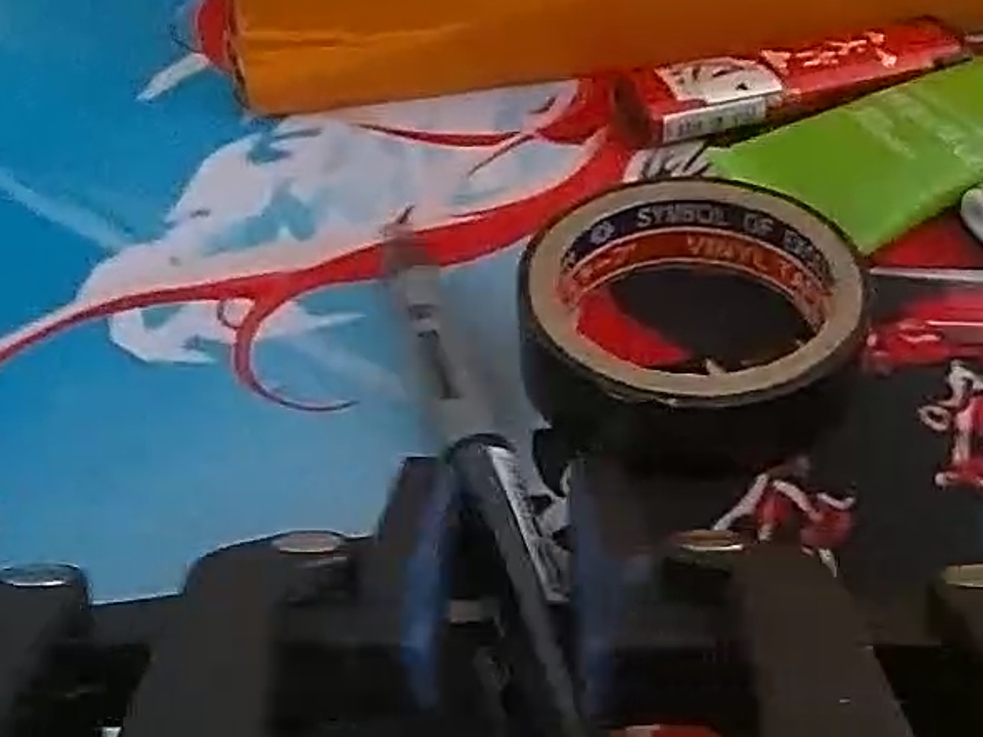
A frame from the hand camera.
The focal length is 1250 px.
Operator: Which border of the image, left or right, is farther from the black tape roll?
Robot: left
Operator: Would swinging the camera left bring the black tape roll closer to the middle of the image?
Robot: no
